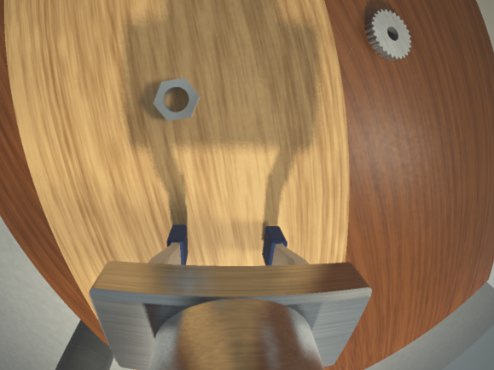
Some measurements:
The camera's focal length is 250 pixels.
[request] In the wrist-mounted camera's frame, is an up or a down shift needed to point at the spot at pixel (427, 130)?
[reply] up
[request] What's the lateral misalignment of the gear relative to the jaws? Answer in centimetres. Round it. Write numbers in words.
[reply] twelve centimetres right
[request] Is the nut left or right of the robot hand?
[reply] left
